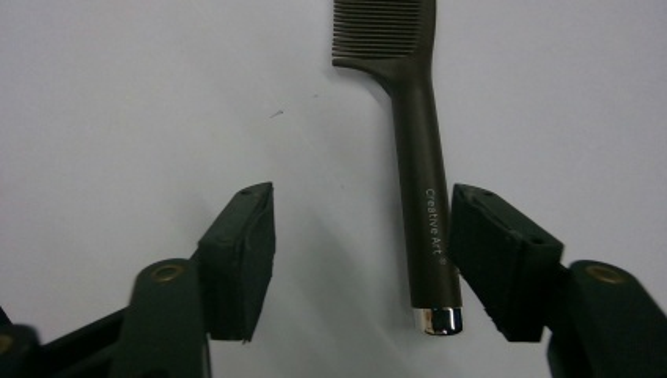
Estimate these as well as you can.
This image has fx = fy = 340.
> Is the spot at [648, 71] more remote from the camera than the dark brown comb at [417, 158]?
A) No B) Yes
B)
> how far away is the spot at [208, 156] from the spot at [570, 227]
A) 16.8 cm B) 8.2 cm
A)
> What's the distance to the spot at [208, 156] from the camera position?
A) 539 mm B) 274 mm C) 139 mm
C)
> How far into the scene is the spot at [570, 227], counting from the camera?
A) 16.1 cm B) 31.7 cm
A)
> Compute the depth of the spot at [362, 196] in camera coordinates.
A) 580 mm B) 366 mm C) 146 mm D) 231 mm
C)
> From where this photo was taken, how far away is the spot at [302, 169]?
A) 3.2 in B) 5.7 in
B)
